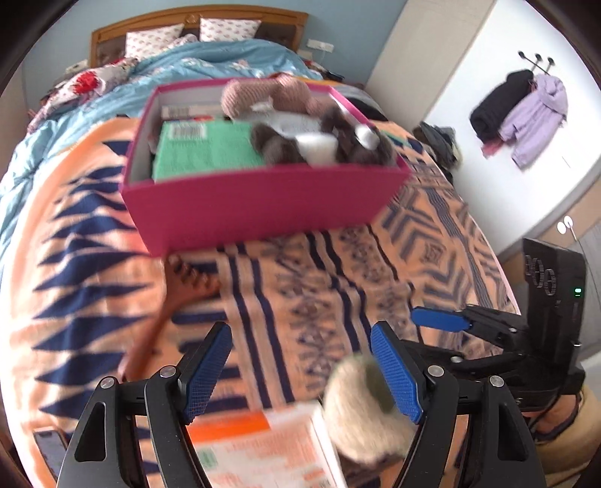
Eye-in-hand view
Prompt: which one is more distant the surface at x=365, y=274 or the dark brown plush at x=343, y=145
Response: The surface at x=365, y=274.

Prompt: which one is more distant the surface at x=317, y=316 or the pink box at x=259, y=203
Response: The surface at x=317, y=316.

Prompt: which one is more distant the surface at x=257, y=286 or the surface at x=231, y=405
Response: The surface at x=257, y=286.

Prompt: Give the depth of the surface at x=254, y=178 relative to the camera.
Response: 17.1 centimetres.

